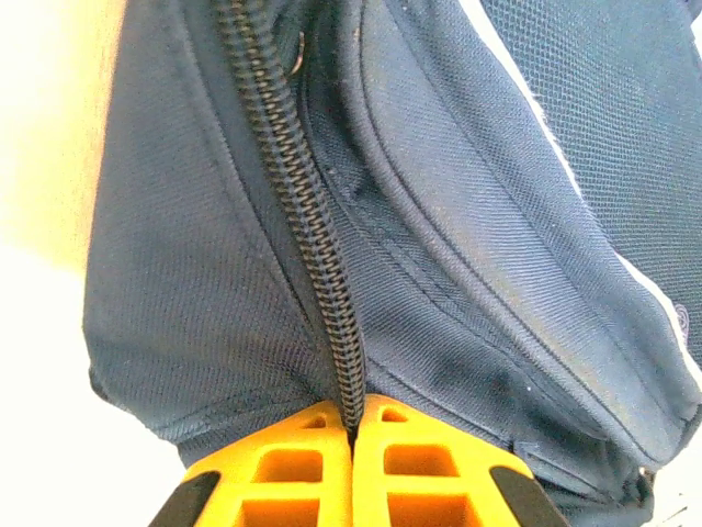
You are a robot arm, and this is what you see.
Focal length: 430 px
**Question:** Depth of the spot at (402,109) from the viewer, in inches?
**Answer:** Roughly 3.3 inches.

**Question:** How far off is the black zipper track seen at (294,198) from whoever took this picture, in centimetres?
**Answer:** Roughly 6.9 centimetres.

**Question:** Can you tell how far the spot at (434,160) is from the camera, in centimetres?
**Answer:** Roughly 8.8 centimetres.

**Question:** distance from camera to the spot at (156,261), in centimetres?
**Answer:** Roughly 8.8 centimetres.

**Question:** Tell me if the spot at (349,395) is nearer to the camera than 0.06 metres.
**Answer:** No.

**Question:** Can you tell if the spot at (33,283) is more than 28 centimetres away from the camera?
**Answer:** No.

